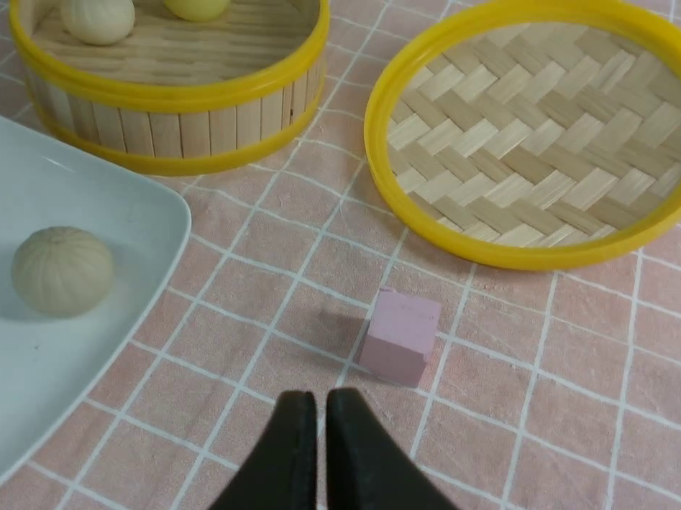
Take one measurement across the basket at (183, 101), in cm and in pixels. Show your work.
Real span: about 20.6 cm
Edge pixels: (27, 87), (321, 87)
Span in the image = 321 - 27 = 294 px
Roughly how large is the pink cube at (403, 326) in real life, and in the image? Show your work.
Real span: about 4.8 cm
Edge pixels: (387, 378), (414, 296)
Span in the image = sqrt((414 - 387)^2 + (378 - 296)^2) = 86 px
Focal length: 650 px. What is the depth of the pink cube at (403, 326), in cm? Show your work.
Depth = focal length * real span / span in the image = 650 * 4.8 / 86 = 36.3 cm
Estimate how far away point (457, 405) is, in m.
0.354
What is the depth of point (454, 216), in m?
0.431
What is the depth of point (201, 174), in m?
0.453
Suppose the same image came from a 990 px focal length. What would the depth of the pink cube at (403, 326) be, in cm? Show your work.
Depth = focal length * real span / span in the image = 990 * 4.8 / 86 = 55.3 cm
